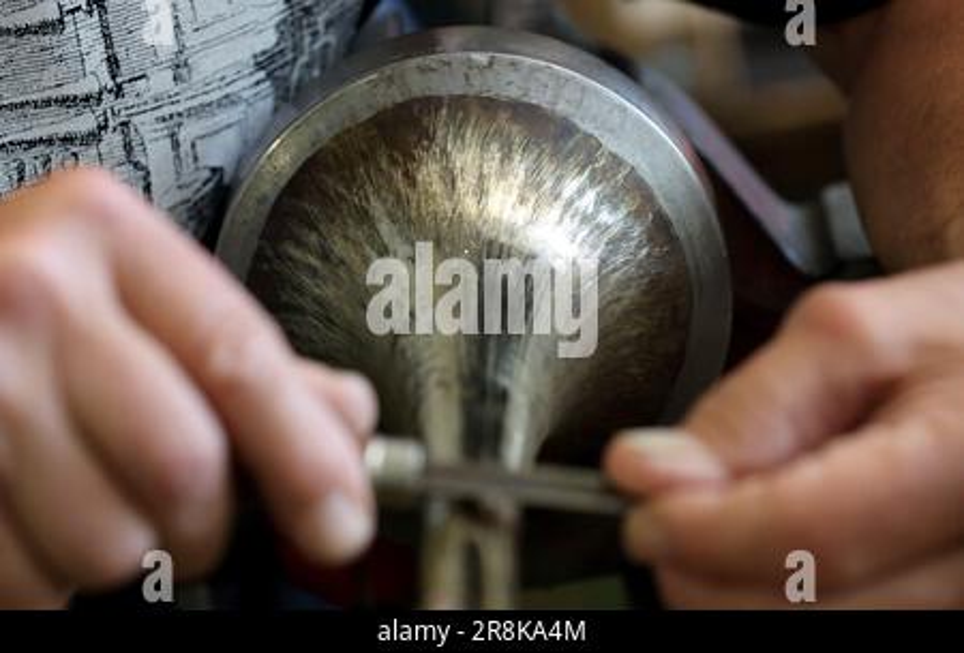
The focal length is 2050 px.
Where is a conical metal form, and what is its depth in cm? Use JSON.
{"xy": [478, 210], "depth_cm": 43.0}
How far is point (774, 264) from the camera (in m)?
0.553
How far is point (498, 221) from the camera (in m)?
0.429
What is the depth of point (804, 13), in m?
0.543
